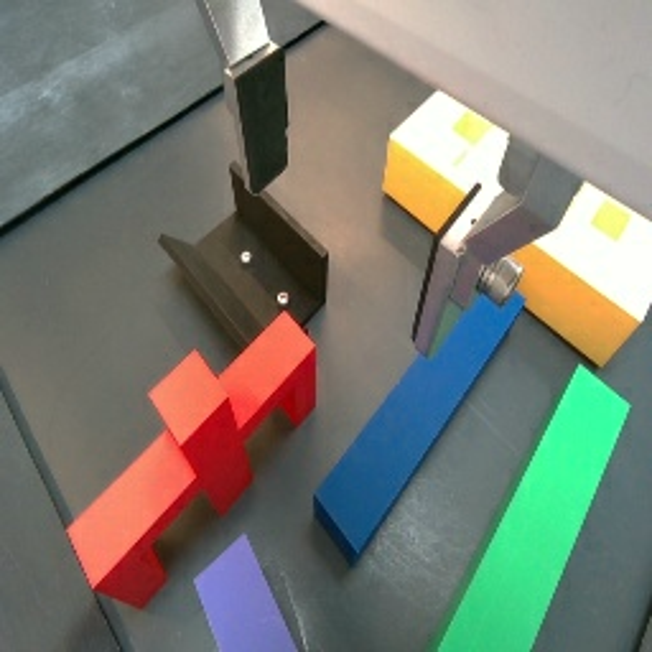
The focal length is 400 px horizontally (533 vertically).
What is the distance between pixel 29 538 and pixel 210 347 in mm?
153

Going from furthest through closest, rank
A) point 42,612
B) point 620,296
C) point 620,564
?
point 620,296 > point 620,564 > point 42,612

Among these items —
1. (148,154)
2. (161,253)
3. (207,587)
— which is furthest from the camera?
(148,154)

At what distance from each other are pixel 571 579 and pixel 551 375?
11.7cm

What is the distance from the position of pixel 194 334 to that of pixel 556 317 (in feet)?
0.998

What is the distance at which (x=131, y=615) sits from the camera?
24.9cm

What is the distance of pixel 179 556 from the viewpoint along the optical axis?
264mm

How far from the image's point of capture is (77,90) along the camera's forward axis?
1.344 ft

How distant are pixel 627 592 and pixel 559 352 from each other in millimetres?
136

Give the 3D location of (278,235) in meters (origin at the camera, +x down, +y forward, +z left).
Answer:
(-0.059, 0.348, 0.035)

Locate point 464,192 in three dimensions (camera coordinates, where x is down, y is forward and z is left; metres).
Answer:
(-0.086, 0.339, -0.125)

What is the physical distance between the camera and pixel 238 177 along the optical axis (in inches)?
14.07

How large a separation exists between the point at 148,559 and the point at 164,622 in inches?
1.60

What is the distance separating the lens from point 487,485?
28.5cm

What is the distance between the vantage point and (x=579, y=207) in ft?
1.080

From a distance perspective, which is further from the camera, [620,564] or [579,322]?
[579,322]

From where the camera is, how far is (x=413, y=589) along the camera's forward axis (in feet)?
0.839

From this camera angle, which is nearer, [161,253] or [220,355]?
[220,355]

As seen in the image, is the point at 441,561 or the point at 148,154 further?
the point at 148,154

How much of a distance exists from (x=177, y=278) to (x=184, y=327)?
0.043 metres

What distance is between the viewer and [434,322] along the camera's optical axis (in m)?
0.128

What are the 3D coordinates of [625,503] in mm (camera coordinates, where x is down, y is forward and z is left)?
(94, 279, -217)

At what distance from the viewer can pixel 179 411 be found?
0.201 metres
